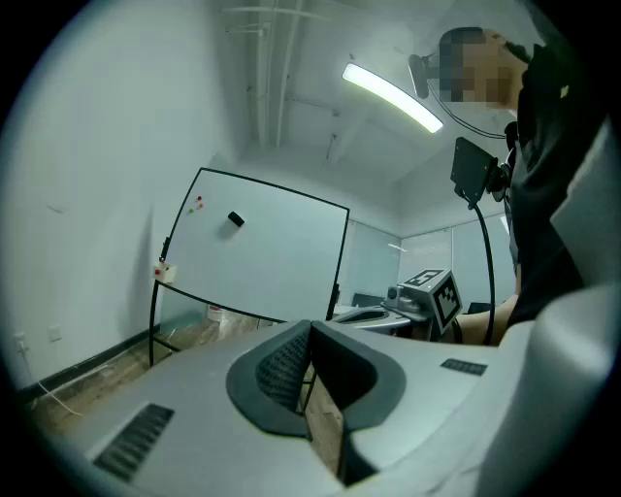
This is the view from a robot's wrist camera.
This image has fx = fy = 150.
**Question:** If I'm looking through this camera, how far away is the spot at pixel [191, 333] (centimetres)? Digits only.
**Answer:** 143.7

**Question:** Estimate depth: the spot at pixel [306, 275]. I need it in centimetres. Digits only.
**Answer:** 93.4

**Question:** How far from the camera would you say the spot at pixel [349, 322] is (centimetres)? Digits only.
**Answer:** 16.6

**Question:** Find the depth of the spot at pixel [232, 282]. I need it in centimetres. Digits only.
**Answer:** 83.1

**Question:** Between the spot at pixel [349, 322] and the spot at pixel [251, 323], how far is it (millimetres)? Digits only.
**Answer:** 2899

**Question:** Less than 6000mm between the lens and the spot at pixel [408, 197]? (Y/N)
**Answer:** Y.

